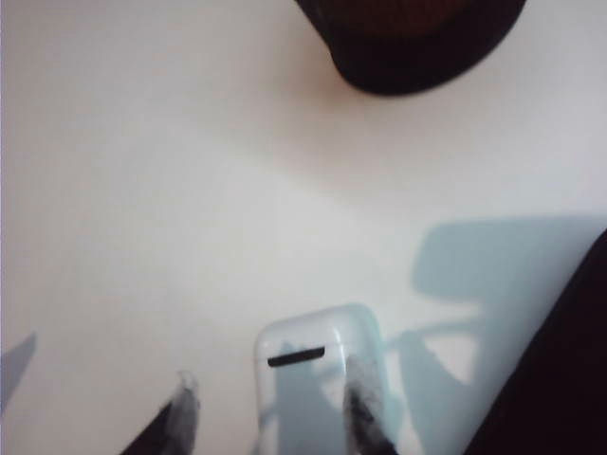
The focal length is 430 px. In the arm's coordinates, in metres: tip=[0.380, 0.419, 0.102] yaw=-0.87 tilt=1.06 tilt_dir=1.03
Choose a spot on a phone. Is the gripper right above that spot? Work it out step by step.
Phone: pixel (309, 393)
Going straight down, the gripper lands at: (346, 402)
Error right in the image ≈ -0.012 m
Error up in the image ≈ 0.003 m
Image right, in the arm's axes = (cos(yaw), sin(yaw)) = (cos(-0.87), sin(-0.87)) = (0.645, -0.764)
Image up, in the arm's axes = (-sin(yaw), cos(yaw)) = (0.764, 0.645)
Move = error right × image right + error up × image up = -0.012 × (0.645, -0.764) + 0.003 × (0.764, 0.645) = (-0.005, 0.011) m
New position = tip + move = (0.380, 0.419) + (-0.005, 0.011) = (0.375, 0.430) m
Distance to move = √((-0.005)² + 0.011²) = 0.012 m
Lined up (within 0.02 m)? 0.012 < 0.02, so yes
